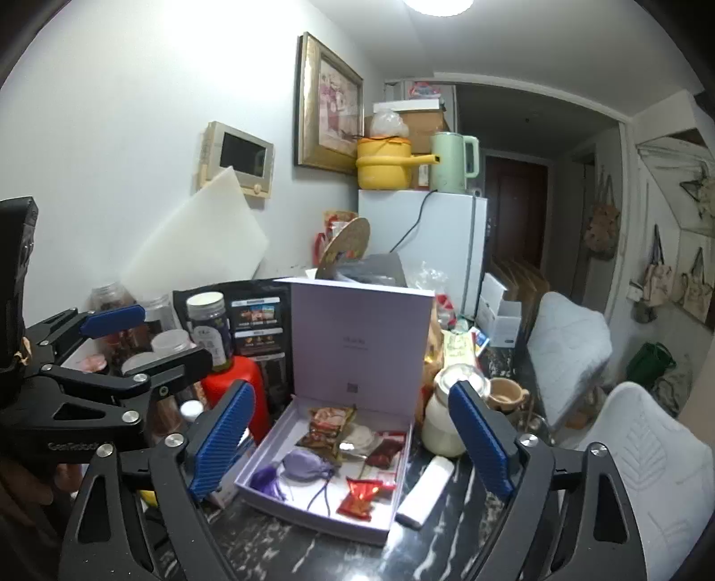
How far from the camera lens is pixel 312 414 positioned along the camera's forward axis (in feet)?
1.412

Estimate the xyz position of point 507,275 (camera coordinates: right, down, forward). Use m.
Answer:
(0.708, -0.133, 1.101)

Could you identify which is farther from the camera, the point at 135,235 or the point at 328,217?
the point at 328,217

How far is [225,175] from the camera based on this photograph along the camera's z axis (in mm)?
506

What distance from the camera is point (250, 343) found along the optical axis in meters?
0.465

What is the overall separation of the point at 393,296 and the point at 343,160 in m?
0.781

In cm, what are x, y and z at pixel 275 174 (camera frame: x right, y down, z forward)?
(-21.6, -37.4, 70.2)

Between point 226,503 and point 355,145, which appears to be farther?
point 355,145

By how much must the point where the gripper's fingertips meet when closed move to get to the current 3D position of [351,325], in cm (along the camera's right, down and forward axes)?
(-0.1, -0.5, 29.8)

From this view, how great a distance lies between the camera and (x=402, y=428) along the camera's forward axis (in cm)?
45.3

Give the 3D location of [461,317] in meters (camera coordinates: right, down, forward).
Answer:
(0.418, 0.048, 0.987)

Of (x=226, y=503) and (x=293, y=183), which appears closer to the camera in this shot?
(x=226, y=503)

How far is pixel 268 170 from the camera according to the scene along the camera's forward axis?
63.8cm

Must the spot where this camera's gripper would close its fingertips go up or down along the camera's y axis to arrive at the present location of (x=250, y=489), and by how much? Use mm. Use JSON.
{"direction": "down", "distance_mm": 213}

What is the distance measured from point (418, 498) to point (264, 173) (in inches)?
30.18

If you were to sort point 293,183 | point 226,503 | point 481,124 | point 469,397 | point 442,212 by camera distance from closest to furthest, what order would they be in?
point 469,397, point 226,503, point 293,183, point 442,212, point 481,124

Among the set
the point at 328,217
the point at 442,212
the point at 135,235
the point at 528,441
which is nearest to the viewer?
the point at 528,441

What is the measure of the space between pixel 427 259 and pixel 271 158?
2.230 ft

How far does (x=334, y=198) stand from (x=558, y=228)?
10.234 ft

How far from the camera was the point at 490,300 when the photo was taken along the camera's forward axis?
811mm

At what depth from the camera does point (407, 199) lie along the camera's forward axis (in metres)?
0.984

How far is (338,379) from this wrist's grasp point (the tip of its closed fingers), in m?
0.344

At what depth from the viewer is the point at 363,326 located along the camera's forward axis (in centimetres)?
42.2

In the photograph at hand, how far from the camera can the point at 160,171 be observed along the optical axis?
386 mm

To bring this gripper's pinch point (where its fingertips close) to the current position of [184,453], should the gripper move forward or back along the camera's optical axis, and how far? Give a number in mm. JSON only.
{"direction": "back", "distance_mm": 61}

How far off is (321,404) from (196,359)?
394 mm

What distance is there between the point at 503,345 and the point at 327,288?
644 millimetres
